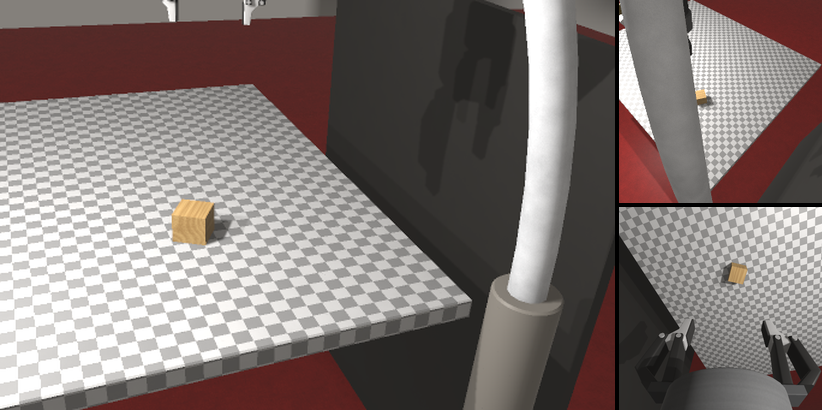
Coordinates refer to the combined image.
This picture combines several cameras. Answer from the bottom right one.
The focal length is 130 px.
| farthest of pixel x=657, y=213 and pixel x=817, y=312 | Pixel x=817, y=312 |
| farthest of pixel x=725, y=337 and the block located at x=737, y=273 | Pixel x=725, y=337 |
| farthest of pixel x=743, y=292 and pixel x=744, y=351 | Pixel x=744, y=351 |
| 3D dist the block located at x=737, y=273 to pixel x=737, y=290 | 9.0 centimetres |
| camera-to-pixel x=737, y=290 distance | 46.9 centimetres |
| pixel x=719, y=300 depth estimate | 49.7 centimetres |
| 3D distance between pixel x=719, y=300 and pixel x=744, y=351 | 31.1 centimetres |
